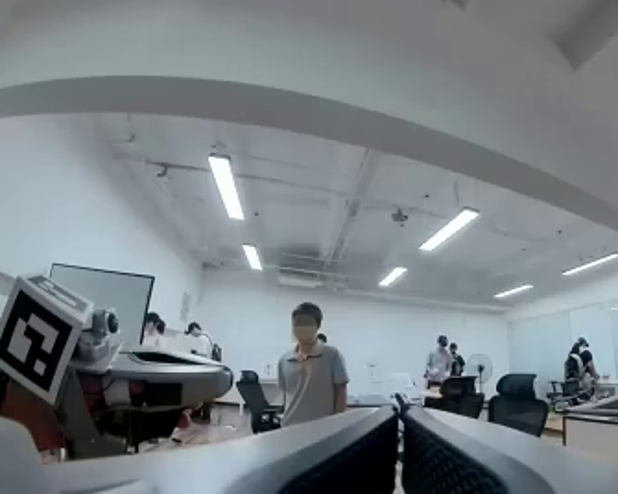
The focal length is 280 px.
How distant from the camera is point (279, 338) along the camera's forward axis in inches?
243.47

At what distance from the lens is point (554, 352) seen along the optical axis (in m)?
4.27

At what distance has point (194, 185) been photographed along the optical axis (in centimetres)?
428.7

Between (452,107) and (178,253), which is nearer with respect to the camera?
(452,107)

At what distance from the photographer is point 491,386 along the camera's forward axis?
531.2 cm

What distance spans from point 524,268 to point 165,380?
24.349 ft

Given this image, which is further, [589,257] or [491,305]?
[491,305]

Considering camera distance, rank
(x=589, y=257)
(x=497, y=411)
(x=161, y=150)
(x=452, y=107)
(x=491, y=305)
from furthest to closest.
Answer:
(x=491, y=305) → (x=589, y=257) → (x=161, y=150) → (x=497, y=411) → (x=452, y=107)

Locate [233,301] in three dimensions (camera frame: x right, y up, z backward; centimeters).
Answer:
(-174.2, -119.7, -650.0)

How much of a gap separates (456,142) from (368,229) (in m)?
4.17

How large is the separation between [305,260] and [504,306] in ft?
16.98

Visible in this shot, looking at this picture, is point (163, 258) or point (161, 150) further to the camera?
point (163, 258)

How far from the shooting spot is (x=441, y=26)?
1.34m

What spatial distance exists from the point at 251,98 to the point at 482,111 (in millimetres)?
1036

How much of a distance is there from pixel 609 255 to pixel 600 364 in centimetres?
239.2

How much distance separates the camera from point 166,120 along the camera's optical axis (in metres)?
3.11

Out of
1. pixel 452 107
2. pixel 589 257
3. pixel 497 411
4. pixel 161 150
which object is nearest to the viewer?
pixel 452 107

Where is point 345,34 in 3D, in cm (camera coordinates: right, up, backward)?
(10.7, 103.1, -120.5)

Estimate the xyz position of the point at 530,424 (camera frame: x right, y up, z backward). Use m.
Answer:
(1.240, -1.073, -1.082)

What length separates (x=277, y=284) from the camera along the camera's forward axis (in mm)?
6616

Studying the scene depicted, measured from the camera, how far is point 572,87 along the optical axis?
139.5 centimetres

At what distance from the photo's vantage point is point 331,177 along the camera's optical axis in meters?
3.75

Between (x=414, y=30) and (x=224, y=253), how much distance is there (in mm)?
5882
